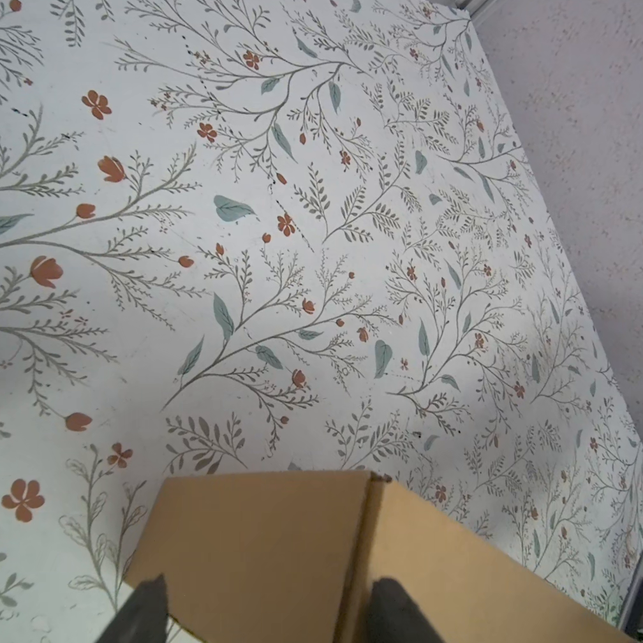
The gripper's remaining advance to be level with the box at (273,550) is 18 mm.
